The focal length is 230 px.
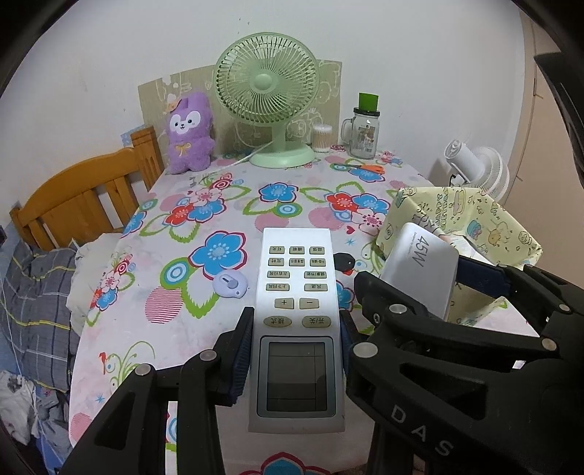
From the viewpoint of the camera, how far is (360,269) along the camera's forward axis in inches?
10.88

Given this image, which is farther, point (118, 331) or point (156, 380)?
point (118, 331)

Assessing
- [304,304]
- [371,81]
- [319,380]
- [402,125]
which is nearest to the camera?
[319,380]

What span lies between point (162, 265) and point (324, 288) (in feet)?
0.863

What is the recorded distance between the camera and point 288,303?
11.3 centimetres

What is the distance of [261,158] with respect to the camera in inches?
20.21

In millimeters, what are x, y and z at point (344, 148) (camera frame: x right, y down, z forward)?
(154, -328, 622)

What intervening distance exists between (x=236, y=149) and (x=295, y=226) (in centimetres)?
42.4

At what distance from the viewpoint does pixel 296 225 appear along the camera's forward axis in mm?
339

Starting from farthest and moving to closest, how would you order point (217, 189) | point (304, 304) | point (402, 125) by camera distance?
point (402, 125) → point (217, 189) → point (304, 304)

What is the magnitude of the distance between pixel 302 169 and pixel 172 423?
518 millimetres

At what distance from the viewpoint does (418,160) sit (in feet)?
2.412

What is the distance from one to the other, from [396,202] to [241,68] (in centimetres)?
37.5

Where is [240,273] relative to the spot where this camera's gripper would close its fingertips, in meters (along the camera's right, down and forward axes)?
(-0.066, -0.013, 0.139)

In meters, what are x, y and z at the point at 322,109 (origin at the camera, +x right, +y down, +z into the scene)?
(0.085, -0.437, 0.569)

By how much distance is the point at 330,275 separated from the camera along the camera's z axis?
0.403ft

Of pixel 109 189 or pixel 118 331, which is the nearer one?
pixel 118 331

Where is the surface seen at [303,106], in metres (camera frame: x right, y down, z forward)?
(0.018, -0.309, 0.392)

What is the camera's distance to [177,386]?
2.39 inches

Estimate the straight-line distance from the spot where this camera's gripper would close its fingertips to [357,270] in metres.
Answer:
0.164

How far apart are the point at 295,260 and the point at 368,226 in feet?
0.807

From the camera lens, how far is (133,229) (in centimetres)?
35.0

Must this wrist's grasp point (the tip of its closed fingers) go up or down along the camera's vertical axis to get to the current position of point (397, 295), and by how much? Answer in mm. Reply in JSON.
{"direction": "up", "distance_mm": 18}

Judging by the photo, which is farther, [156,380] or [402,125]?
[402,125]

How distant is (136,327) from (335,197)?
38.1 centimetres

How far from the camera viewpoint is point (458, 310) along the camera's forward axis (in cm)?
15.8

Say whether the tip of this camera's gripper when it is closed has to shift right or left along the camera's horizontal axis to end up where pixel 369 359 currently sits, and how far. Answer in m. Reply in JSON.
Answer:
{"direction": "right", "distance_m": 0.022}
